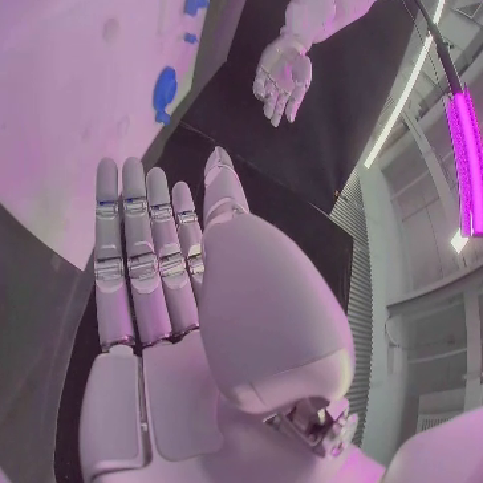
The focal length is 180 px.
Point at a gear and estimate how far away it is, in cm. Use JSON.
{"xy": [166, 92], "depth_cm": 24.7}
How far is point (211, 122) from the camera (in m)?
0.873
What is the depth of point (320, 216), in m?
1.077
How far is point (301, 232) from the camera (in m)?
0.978
